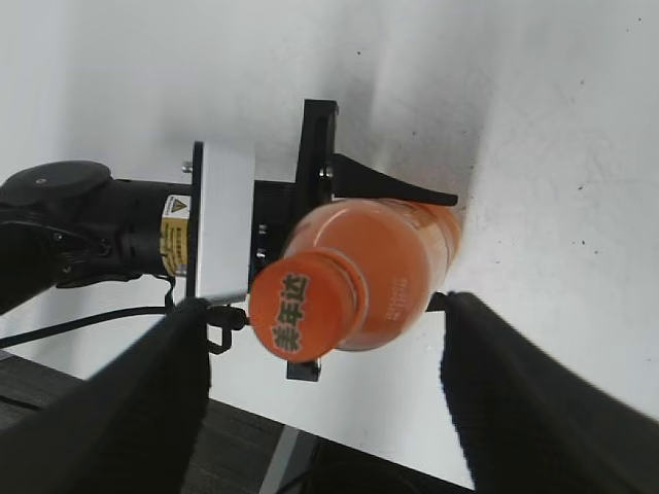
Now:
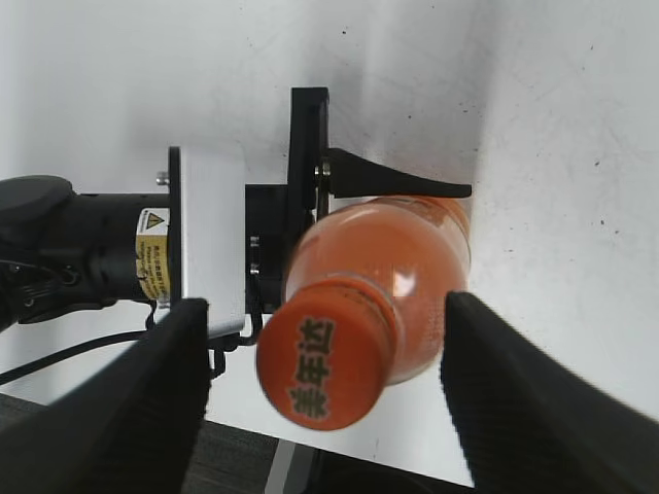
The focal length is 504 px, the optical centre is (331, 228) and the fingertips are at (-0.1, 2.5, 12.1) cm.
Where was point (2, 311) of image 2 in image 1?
[45, 270]
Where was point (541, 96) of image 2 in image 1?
[533, 123]
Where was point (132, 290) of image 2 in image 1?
[155, 265]
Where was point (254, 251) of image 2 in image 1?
[262, 238]
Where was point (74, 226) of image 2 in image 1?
[110, 206]
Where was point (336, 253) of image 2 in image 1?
[323, 233]
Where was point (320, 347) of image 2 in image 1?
[297, 296]
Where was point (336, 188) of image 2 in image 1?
[337, 189]
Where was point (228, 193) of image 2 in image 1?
[240, 186]
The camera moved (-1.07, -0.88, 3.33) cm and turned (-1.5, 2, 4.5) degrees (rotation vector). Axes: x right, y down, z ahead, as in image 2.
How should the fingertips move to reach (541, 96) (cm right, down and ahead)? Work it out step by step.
In image 1: (533, 123)
Lens distortion: small
With the camera's turn undone = (533, 123) rotated by (1.5, -2, -4.5) degrees = (505, 96)
Shift in x = 505 − 541 = -36 px
Pixels from centre = 505 − 331 = 174 px
Depth = (focal length × move right − pixels from centre × move ahead) / shift = (504 × (-1.07) − 174 × 3.33) / (-36) = (-539.28 − 579.42) / (-36) = -1118.7 / (-36) = 31.1 cm
Right of the camera ≈ 12.8 cm
Down from the camera ≈ -8.1 cm
From the fingertips = (right, down, depth) − fingertips = (12.8, -8.1, 31.1) − (-0.1, 2.5, 12.1) = (12.9, -10.6, 19.0) cm
Would the fingertips close on that exact spot? no
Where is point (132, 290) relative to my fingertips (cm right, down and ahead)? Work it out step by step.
In image 1: (155, 265)
Lens distortion: small
With the camera's turn undone = (155, 265) rotated by (1.5, -2, -4.5) degrees = (138, 267)
Shift in y = 267 − 290 = -23 px
Pixels from centre = 267 − 228 = 39 px
Depth = (focal length × move down − pixels from centre × move ahead) / shift = (504 × (-0.88) − 39 × 3.33) / (-23) = (-443.52 − 129.87) / (-23) = -573.39 / (-23) = 24.9 cm
Right of the camera = (x − centre x) × depth / focal length = (132 − 331) × 24.9 / 504 = -9.8 cm
Down from the camera = (y − centre y) × depth / focal length = (290 − 228) × 24.9 / 504 = 3.1 cm
From the fingertips = (right, down, depth) − fingertips = (-9.8, 3.1, 24.9) − (-0.1, 2.5, 12.1) = (-9.7, 0.6, 12.8) cm
Would the fingertips close on that exact spot? no
